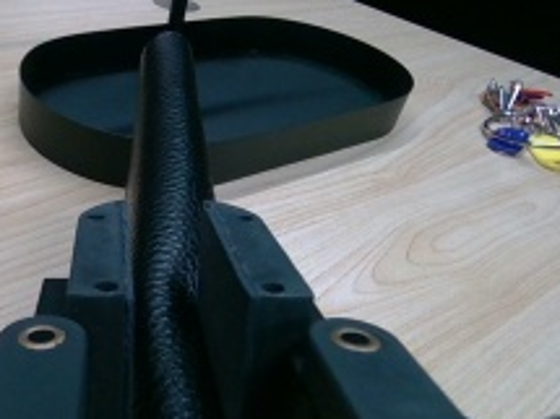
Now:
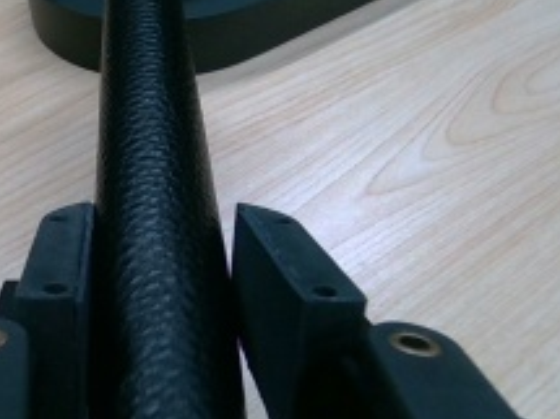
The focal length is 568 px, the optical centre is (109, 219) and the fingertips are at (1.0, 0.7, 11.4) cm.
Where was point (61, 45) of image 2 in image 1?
[45, 144]
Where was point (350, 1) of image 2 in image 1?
[295, 154]
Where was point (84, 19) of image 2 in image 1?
[71, 124]
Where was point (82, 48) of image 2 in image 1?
[65, 149]
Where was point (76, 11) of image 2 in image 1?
[64, 117]
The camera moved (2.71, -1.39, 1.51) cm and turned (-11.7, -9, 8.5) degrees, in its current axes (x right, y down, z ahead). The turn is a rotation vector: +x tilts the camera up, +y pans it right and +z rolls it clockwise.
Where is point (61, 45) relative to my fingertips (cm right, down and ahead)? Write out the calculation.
Match in image 1: (45, 144)
Lens distortion: small
Corrected for the turn = (45, 144) rotated by (11.7, 9, -8.5) degrees = (114, 26)
Shift in x = 114 - 61 = 53 px
Pixels from centre = 114 - 109 = 5 px
Depth = (focal length × move right - pixels from centre × move ahead) / shift = (568 × 2.71 - 5 × 1.51) / 53 = (1539.28 - 7.55) / 53 = 1531.73 / 53 = 28.9 cm
Right of the camera = (x - centre x) × depth / focal length = (61 - 109) × 28.9 / 568 = -2.4 cm
Down from the camera = (y - centre y) × depth / focal length = (45 - 219) × 28.9 / 568 = -8.9 cm
From the fingertips = (right, down, depth) - fingertips = (-2.4, -8.9, 28.9) - (1.0, 0.7, 11.4) = (-3.4, -9.6, 17.5) cm
Would the fingertips close on that exact spot? no
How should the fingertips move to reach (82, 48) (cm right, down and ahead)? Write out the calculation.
Match in image 1: (65, 149)
Lens distortion: small
Corrected for the turn = (65, 149) rotated by (11.7, 9, -8.5) degrees = (135, 28)
Shift in x = 135 - 82 = 53 px
Pixels from centre = 135 - 109 = 26 px
Depth = (focal length × move right - pixels from centre × move ahead) / shift = (568 × 2.71 - 26 × 1.51) / 53 = (1539.28 - 39.26) / 53 = 1500.02 / 53 = 28.3 cm
Right of the camera = (x - centre x) × depth / focal length = (82 - 109) × 28.3 / 568 = -1.3 cm
Down from the camera = (y - centre y) × depth / focal length = (48 - 219) × 28.3 / 568 = -8.5 cm
From the fingertips = (right, down, depth) - fingertips = (-1.3, -8.5, 28.3) - (1.0, 0.7, 11.4) = (-2.3, -9.2, 16.9) cm
Would the fingertips close on that exact spot? no
